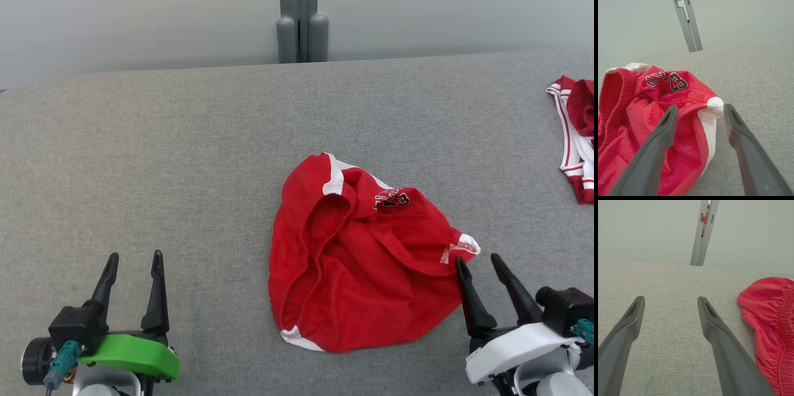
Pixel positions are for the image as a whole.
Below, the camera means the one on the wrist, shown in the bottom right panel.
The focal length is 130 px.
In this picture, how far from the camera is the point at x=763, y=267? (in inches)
34 inches
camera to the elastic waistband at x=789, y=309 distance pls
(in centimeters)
22 centimeters
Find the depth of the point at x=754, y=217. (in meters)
0.68 meters
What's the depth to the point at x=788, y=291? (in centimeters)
23 centimeters
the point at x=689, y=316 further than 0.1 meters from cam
yes
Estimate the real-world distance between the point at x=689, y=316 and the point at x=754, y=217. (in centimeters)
67 centimeters
